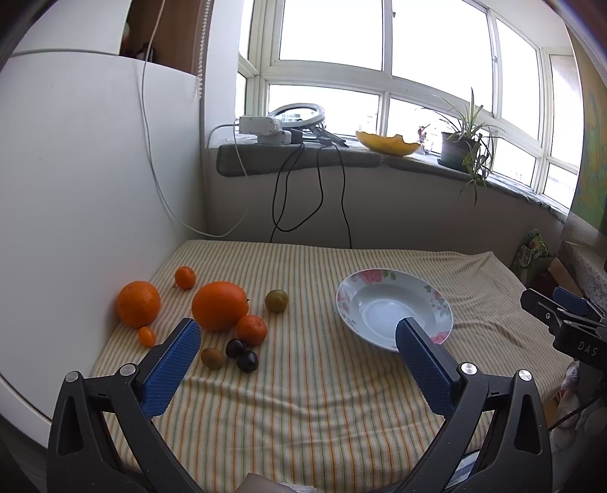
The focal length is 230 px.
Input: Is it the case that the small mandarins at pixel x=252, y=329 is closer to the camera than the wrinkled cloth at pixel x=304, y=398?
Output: no
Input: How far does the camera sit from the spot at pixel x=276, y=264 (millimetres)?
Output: around 429 millimetres
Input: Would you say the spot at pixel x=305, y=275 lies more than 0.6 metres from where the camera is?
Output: no
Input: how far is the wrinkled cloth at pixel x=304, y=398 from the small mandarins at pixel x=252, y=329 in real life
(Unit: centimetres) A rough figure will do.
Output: around 10 centimetres
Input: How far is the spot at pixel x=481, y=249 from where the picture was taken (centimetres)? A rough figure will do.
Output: around 65 centimetres
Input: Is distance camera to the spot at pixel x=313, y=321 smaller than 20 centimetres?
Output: no
